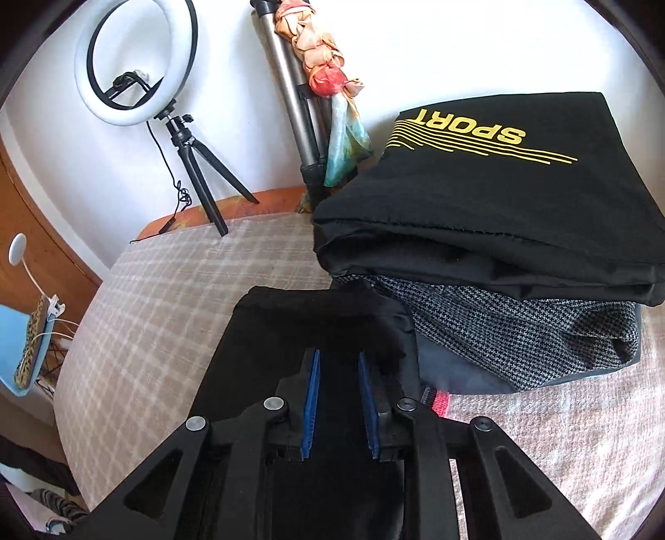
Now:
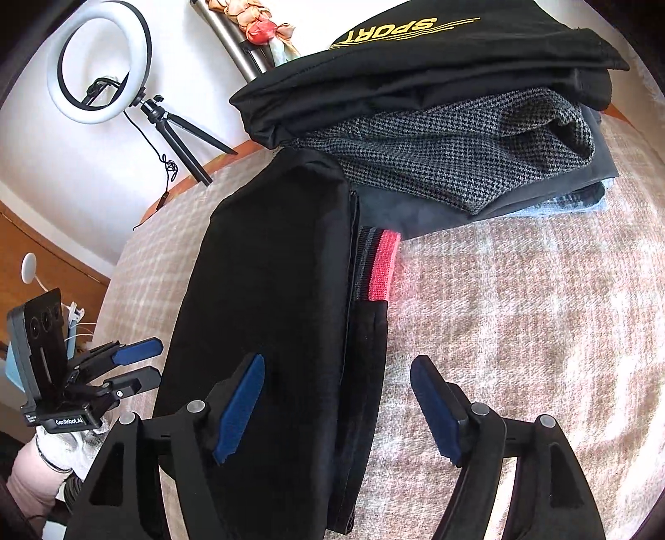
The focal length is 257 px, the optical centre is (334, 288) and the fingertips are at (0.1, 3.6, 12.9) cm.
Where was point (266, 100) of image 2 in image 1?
[355, 230]
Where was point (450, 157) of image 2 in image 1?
[520, 342]
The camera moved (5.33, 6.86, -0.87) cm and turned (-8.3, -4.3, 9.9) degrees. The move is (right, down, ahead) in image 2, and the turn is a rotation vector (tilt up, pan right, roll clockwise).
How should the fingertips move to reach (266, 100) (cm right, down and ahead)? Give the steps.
Same point in image 1: (355, 230)
Lens distortion: too large to triangulate
Depth ≈ 12.0 cm
Right of the camera ≈ -4.1 cm
Down from the camera ≈ -11.3 cm
Offset = (right, down, depth) − fingertips = (-4.1, -11.3, 12.0) − (0.1, 3.6, 12.9) = (-4.2, -14.9, -0.9) cm
Would closing now pinch that exact spot? no
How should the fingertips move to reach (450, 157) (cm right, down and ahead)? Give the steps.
Same point in image 1: (520, 342)
Lens distortion: too large to triangulate
Depth ≈ 12.0 cm
Right of the camera ≈ 6.5 cm
Down from the camera ≈ -7.4 cm
Offset = (right, down, depth) − fingertips = (6.5, -7.4, 12.0) − (0.1, 3.6, 12.9) = (6.4, -11.0, -0.9) cm
Would closing now pinch that exact spot? no
